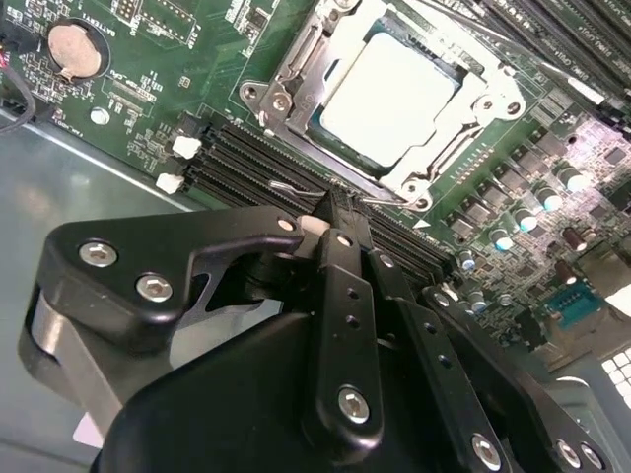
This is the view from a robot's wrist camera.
1. Answer this for the image: the surface at (320, 376) closer to the camera than the coin battery seen at (78, 51)? (Y/N)
Y
2. Verify: the surface at (49, 102) has smaller depth from the camera than the surface at (512, 51). (Y/N)
N
3. Compute the depth of the cpu cover seen at (287, 83) in camera coordinates. Roughly is fine. Reply in plain English.
Its depth is about 16 centimeters.
4. I want to know how far the surface at (455, 234) is from the camera. Roughly is fine. Reply in plain English.
Maybe 20 centimeters.
5. the depth at the surface at (241, 114)? Roughly is fine. Reply in plain English.
I'd say 17 centimeters.
6. Is the surface at (570, 43) nearer than 7 centimeters to the camera or not? (Y/N)
N
7. what is distance of the surface at (227, 162) to the camera
Roughly is fine. Reply in plain English.
Around 18 centimeters.
